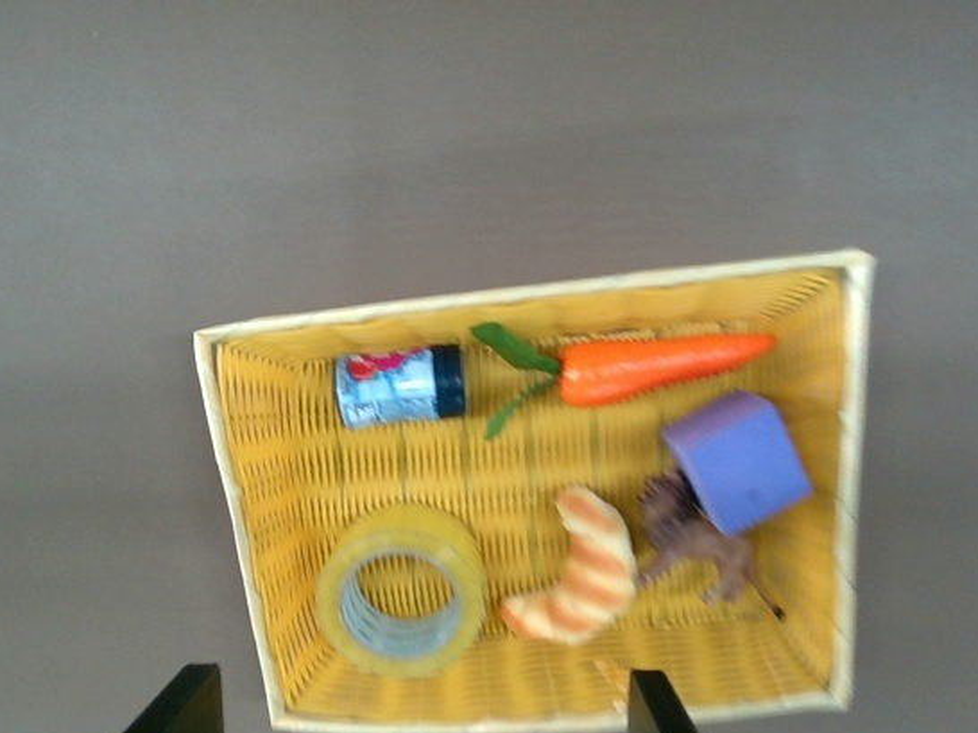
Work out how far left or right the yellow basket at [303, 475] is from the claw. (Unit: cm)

10.9 cm left

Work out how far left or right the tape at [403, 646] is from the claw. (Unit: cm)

3.7 cm left

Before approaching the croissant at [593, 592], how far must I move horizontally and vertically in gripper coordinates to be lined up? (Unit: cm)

9.2 cm right, then 8.1 cm down

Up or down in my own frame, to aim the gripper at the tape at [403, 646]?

down

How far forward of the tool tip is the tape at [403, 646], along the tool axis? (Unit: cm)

30.6 cm

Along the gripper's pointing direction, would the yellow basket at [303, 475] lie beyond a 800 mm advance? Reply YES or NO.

NO

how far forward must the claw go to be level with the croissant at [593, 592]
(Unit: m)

0.293 m

